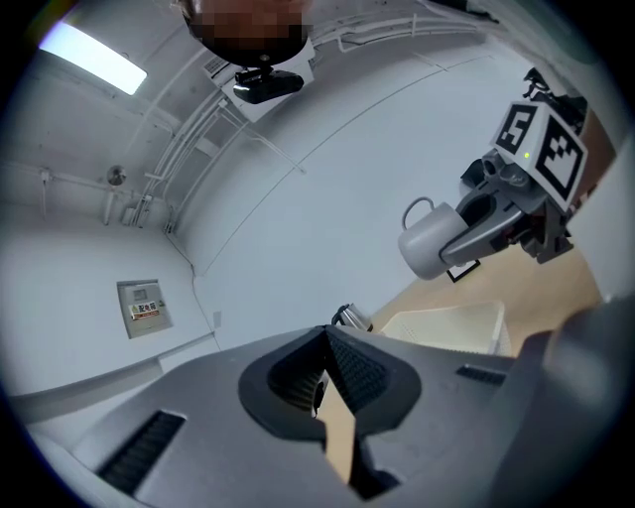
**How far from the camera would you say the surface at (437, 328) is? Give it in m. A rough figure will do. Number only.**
0.4

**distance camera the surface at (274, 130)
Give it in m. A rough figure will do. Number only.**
1.4

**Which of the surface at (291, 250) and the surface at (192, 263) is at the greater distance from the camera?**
surface at (192, 263)

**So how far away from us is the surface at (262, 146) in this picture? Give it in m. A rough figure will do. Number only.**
1.4

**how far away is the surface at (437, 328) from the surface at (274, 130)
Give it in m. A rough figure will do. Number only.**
2.1

